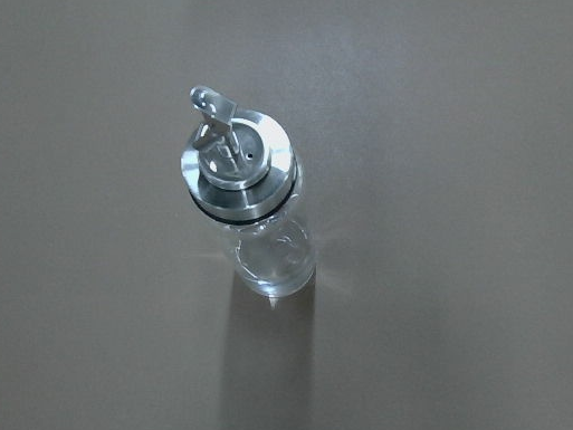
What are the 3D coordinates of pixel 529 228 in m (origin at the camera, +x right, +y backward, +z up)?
(0.181, -0.384, -0.010)

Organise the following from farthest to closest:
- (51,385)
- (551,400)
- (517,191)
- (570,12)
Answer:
(570,12) → (517,191) → (51,385) → (551,400)

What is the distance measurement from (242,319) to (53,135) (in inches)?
8.90

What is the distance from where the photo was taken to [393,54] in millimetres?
442

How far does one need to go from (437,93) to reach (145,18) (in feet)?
0.872

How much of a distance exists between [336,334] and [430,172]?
146 mm

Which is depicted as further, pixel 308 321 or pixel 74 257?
pixel 74 257

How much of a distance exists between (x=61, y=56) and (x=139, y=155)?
4.99 inches

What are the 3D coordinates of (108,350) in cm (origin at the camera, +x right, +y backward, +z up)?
(-12.9, -37.3, -9.8)

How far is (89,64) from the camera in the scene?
0.458 meters

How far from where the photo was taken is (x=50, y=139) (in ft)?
1.426

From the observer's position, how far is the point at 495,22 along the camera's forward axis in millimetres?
445

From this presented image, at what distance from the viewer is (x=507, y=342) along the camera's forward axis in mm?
357

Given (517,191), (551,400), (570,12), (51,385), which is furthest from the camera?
(570,12)

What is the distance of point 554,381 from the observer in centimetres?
34.7

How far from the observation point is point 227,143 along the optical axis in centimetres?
21.8

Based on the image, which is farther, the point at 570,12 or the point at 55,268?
the point at 570,12

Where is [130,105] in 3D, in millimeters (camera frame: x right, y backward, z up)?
(-132, -441, 93)

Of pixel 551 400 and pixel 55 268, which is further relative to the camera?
pixel 55 268

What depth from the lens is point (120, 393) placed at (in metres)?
0.362

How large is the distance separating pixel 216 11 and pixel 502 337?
360 millimetres

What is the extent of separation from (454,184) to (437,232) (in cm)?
4.2

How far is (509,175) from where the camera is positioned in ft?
1.306
